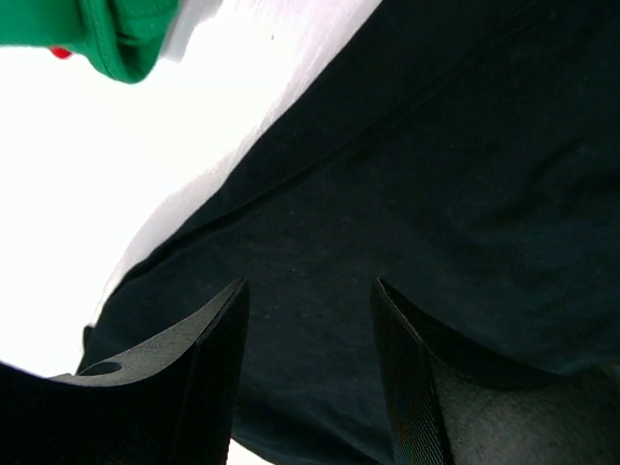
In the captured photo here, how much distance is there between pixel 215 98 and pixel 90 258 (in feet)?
0.40

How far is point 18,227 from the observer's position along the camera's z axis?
0.23 m

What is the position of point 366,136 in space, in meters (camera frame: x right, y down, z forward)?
(0.024, -0.040, 0.177)

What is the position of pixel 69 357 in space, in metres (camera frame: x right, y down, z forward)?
(-0.161, 0.083, 0.281)

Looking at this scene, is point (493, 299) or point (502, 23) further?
point (493, 299)

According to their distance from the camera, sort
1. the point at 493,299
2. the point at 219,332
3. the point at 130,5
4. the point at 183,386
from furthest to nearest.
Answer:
the point at 493,299 > the point at 130,5 > the point at 219,332 > the point at 183,386

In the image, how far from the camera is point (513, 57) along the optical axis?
154 mm

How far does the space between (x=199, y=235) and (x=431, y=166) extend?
0.385 ft

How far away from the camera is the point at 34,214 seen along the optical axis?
223 millimetres

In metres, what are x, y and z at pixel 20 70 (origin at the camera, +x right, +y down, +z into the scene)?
(-0.124, -0.070, 0.183)

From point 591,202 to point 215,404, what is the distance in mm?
173

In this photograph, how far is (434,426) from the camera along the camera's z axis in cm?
7.4

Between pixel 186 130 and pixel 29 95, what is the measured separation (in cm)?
7.2

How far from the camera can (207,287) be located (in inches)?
9.30

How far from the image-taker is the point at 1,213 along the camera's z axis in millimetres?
225

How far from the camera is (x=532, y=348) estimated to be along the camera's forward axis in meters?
0.22

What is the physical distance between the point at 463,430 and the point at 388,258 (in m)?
0.15

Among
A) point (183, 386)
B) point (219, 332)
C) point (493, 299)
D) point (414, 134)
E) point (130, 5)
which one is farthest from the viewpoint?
point (493, 299)

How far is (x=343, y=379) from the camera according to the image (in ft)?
0.84

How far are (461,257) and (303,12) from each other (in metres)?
0.13

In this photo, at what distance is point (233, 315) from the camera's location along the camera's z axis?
4.67 inches

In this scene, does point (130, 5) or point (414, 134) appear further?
point (414, 134)

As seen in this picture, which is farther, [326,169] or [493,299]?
[493,299]
